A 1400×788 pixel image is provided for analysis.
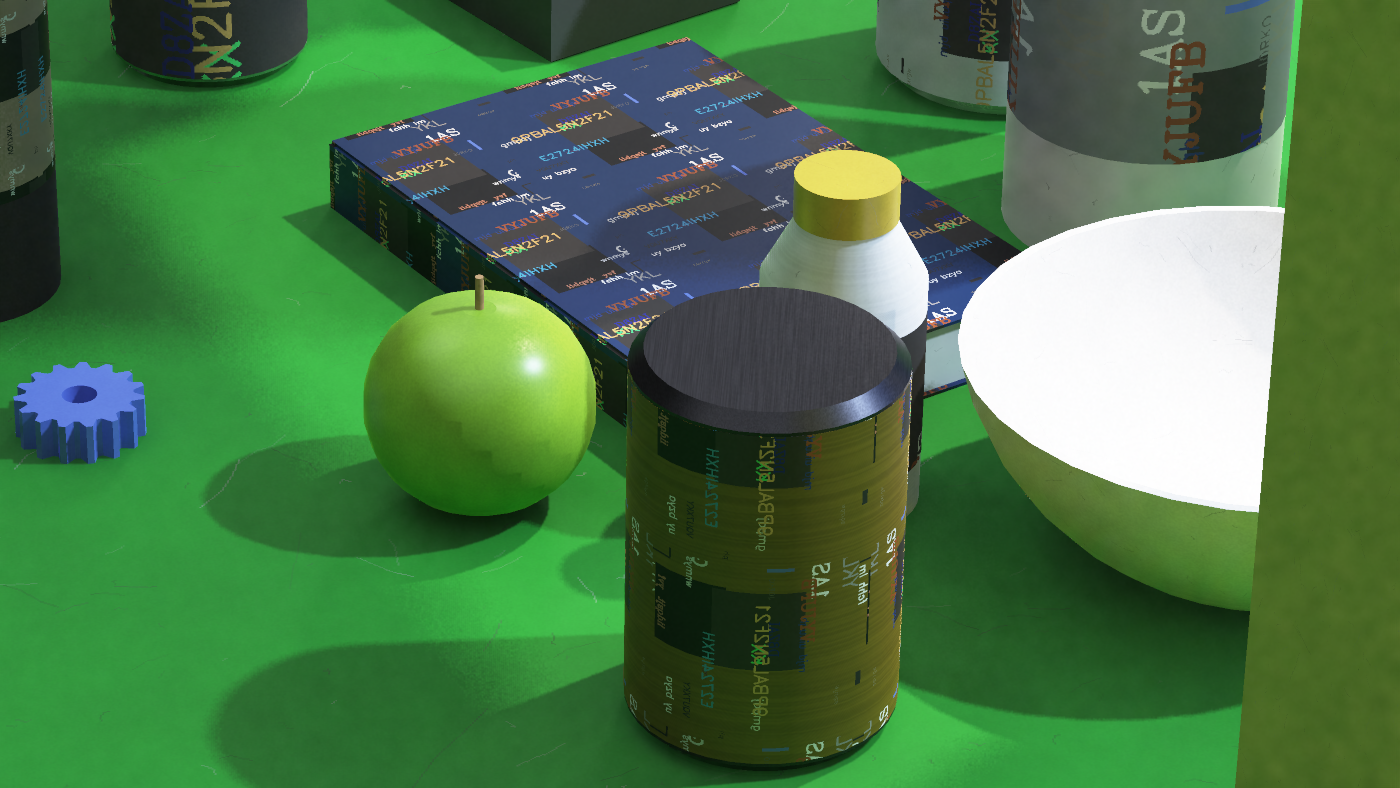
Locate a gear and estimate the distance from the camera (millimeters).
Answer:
(80,413), 1457 millimeters

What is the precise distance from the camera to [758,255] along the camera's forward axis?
1.52m

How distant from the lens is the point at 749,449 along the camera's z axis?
127.2 centimetres

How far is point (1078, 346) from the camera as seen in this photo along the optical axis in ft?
4.80

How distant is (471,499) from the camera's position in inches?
55.57

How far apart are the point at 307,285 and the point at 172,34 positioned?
145 mm

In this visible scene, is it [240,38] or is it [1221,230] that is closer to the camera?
[1221,230]

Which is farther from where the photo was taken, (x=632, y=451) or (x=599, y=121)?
(x=599, y=121)

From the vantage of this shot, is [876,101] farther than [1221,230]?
Yes

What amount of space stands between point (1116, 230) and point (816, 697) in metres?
0.22

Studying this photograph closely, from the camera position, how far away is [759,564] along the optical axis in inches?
50.74

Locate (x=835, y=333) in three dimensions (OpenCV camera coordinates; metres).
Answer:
(0.035, -0.016, 1.307)

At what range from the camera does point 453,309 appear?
4.642ft

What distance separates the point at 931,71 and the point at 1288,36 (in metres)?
0.15

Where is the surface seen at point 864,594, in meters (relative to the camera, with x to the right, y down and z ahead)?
(0.043, 0.052, 1.306)

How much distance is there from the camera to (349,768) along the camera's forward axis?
4.342 feet

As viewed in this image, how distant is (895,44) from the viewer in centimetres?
166.7

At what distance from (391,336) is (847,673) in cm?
18.7
